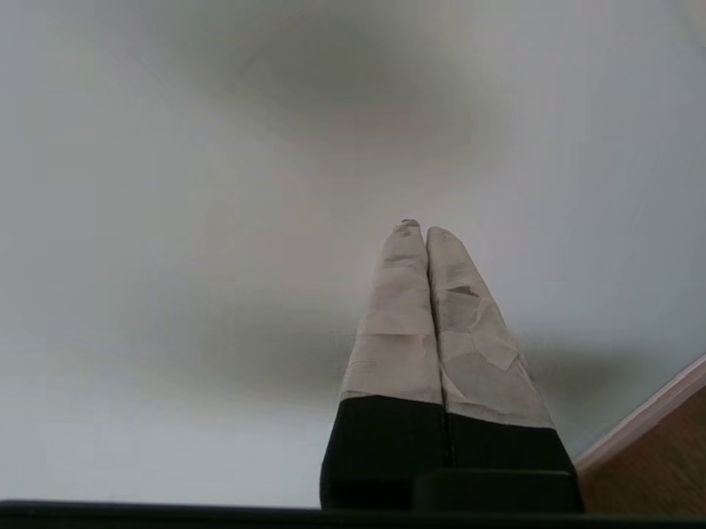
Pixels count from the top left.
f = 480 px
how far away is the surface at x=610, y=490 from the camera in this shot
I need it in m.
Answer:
0.826 metres
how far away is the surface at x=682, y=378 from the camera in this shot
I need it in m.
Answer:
0.727 metres
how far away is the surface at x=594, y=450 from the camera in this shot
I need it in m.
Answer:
0.800 metres
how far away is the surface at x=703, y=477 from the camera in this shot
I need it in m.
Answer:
0.733 metres
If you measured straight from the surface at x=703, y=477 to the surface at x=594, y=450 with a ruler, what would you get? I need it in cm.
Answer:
16.5 centimetres
